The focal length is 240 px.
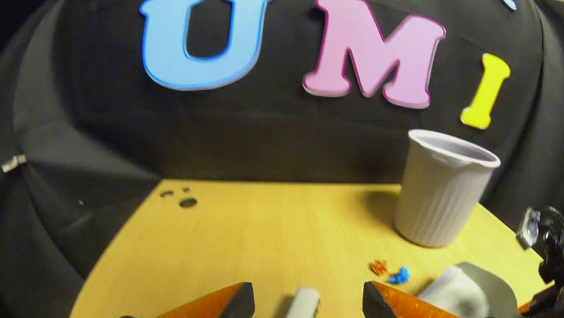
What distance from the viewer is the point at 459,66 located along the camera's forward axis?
43.3 centimetres

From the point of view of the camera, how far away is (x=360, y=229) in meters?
0.502

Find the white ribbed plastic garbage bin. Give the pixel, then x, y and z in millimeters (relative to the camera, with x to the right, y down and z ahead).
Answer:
(441, 198), at (301, 79, 359)

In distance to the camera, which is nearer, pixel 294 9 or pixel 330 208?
pixel 294 9

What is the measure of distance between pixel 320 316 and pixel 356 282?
10.4 cm

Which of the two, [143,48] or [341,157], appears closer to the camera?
[143,48]

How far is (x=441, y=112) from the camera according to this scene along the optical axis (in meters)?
0.496

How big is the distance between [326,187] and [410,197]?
28.7 cm

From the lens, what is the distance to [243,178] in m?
0.605

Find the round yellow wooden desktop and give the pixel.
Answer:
(248, 227)

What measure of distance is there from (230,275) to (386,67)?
582 millimetres

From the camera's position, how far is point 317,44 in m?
0.426

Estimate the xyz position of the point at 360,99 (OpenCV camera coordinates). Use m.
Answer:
(0.174, -0.156, 0.490)

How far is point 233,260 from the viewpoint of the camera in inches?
15.92

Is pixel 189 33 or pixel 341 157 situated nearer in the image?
pixel 189 33

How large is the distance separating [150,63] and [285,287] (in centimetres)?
57.4

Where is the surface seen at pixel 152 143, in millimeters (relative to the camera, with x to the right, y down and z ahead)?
(-324, -51, 516)

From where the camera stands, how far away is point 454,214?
1.182 feet

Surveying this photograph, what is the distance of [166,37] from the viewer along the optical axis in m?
0.384
